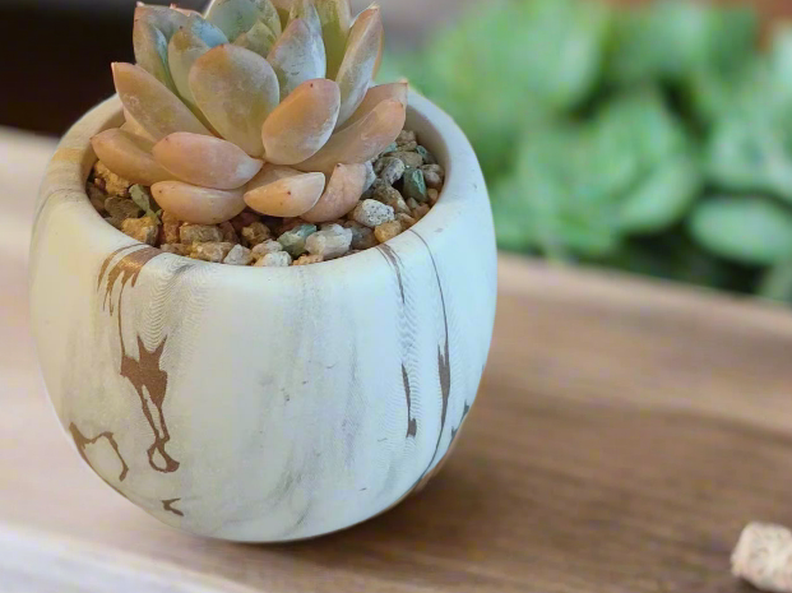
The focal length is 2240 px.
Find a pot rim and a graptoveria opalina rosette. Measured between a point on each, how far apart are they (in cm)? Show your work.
Pot rim: at (418, 119), depth ≈ 41.5 cm
Graptoveria opalina rosette: at (255, 103), depth ≈ 38.1 cm
Gap in the image plane ≈ 3.1 cm
Depth gap = 41.5 - 38.1 = 3.4 cm
Straight-line distance = sqrt(gap in the image plane^2 + depth gap^2) = sqrt(3.1^2 + 3.4^2) = 4.6 cm
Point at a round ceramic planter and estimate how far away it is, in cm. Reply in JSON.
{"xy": [262, 356], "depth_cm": 37.2}
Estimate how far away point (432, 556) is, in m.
0.420
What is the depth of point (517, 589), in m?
0.413
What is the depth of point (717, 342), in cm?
48.6
